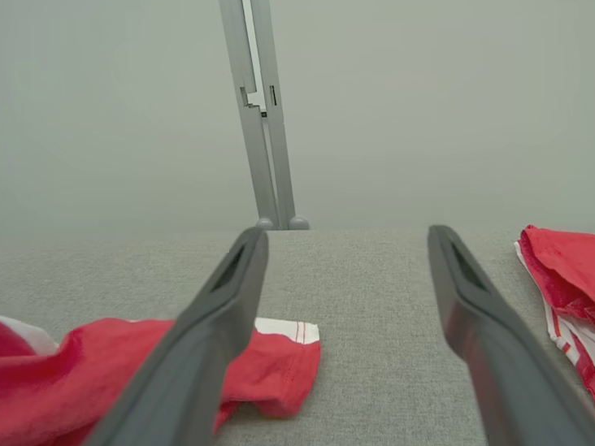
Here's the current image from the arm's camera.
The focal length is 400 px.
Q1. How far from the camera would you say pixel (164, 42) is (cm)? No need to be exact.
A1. That's 72 centimeters.

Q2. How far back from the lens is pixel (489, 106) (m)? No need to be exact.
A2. Looks like 0.67 meters.

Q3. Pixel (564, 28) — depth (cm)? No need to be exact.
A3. Approximately 59 centimeters.

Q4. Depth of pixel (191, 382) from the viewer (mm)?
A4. 70 millimeters, roughly.

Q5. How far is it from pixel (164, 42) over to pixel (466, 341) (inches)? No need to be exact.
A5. Best guess: 31 inches.

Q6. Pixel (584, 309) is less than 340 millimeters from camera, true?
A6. yep

